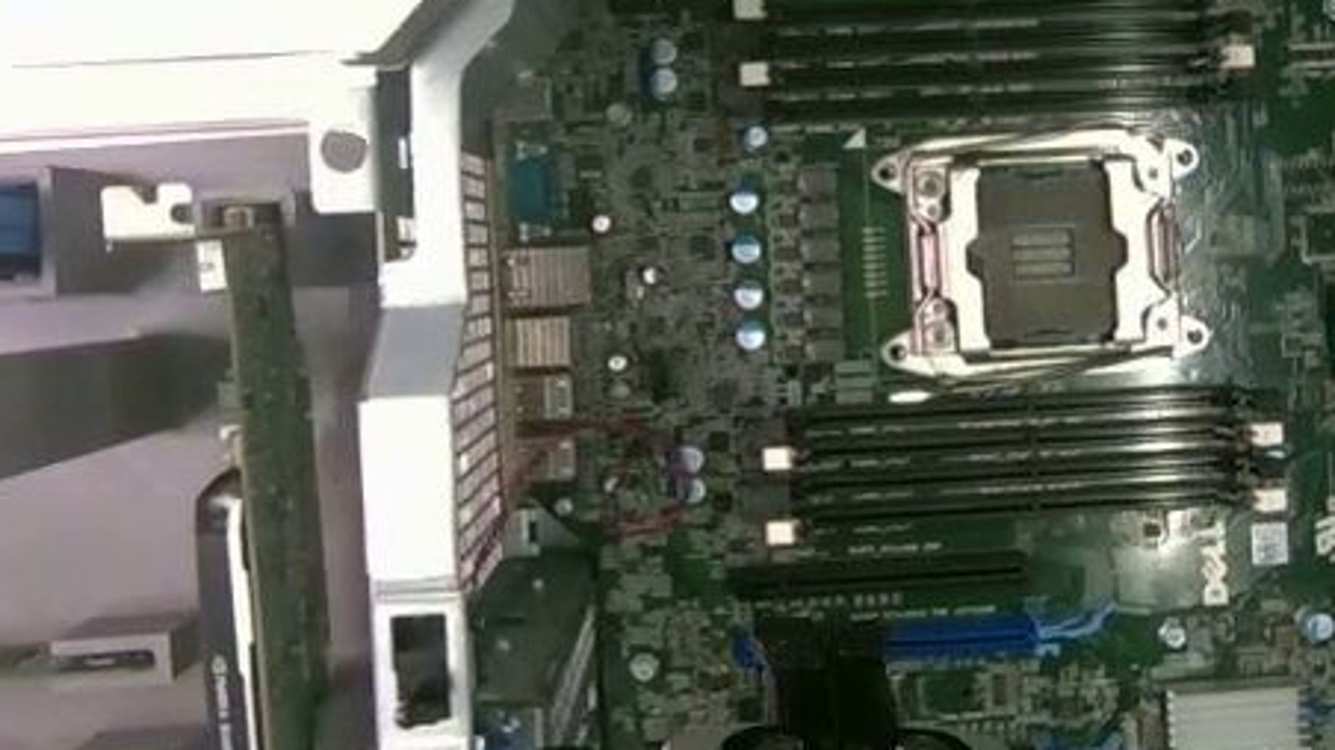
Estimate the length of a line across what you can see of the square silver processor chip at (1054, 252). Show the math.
Actual span: about 8.2 cm
Opposite edges: (912, 260), (1175, 247)
Span in pixels = sqrt((1175 - 912)^2 + (260 - 247)^2) = 263 px
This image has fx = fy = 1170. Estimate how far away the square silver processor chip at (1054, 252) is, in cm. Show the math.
Depth = focal length * actual span / span in pixels = 1170 * 8.2 / 263 = 36.5 cm
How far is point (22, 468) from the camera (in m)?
0.281
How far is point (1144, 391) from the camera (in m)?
0.360
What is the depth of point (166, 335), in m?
0.366
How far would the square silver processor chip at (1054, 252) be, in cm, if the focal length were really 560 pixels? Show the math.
Depth = focal length * actual span / span in pixels = 560 * 8.2 / 263 = 17.5 cm
